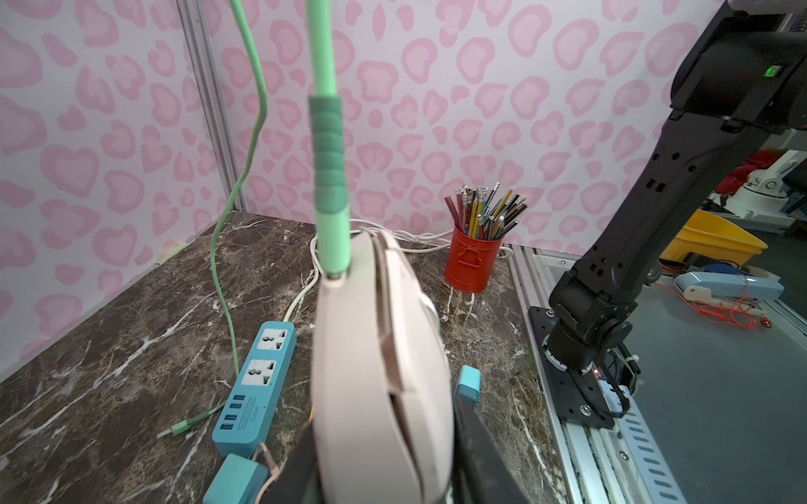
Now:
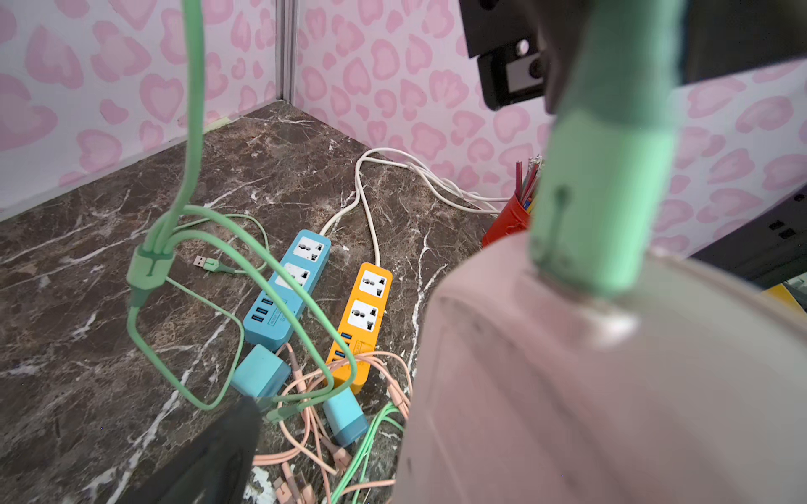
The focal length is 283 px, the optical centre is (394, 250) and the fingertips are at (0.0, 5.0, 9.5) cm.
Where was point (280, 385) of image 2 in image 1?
[259, 490]
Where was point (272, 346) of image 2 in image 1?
[246, 451]
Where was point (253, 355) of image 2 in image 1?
[225, 467]
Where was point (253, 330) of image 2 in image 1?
[223, 441]
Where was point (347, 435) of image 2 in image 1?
out of view
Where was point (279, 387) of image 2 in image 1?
[257, 492]
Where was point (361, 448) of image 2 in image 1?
out of view
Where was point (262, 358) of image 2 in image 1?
[235, 468]
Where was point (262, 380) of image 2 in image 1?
[238, 491]
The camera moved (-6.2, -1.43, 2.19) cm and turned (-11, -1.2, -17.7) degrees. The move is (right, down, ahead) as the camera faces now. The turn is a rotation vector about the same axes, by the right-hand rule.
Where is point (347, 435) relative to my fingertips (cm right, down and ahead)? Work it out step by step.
Match in image 1: out of view, so can't triangulate
Depth by eye ≈ 26.9 cm
Right of the camera ≈ -4.4 cm
Down from the camera ≈ 16.5 cm
Offset = (right, down, depth) − fingertips = (-4.4, 16.5, 26.9) − (0.0, 5.0, 9.5) = (-4.4, 11.5, 17.4) cm
Between the fingers? no
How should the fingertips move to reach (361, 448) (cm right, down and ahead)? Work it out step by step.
Match in image 1: out of view, so can't triangulate
Depth by eye ≈ 27.1 cm
Right of the camera ≈ -3.1 cm
Down from the camera ≈ 17.8 cm
Offset = (right, down, depth) − fingertips = (-3.1, 17.8, 27.1) − (0.0, 5.0, 9.5) = (-3.1, 12.8, 17.6) cm
Between the fingers? no
